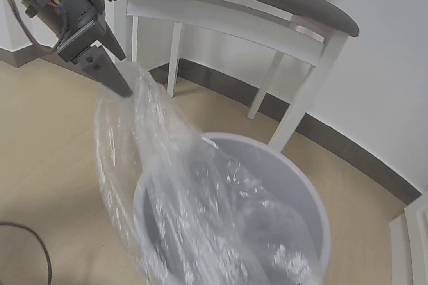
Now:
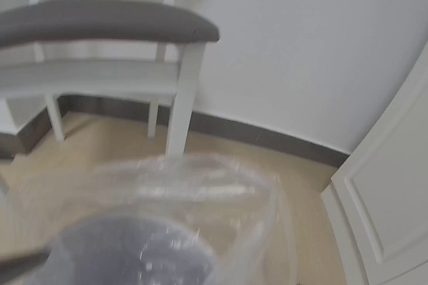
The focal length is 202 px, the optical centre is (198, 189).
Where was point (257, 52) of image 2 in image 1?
[366, 69]
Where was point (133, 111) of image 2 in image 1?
[239, 92]
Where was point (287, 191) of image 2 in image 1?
[360, 208]
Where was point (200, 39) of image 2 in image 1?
[345, 30]
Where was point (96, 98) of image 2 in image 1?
[209, 71]
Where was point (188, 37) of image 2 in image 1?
[337, 25]
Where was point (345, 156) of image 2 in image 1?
[418, 194]
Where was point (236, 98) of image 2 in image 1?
[336, 106]
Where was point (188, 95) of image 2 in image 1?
[324, 72]
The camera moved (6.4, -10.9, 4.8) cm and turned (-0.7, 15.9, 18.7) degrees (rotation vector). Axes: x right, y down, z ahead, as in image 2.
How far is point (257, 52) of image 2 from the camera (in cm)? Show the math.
Same point in image 1: (366, 69)
Lens distortion: too large to triangulate
Depth ≈ 54.7 cm
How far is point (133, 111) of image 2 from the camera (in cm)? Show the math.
Same point in image 1: (239, 92)
Lens distortion: too large to triangulate
Depth ≈ 72.9 cm
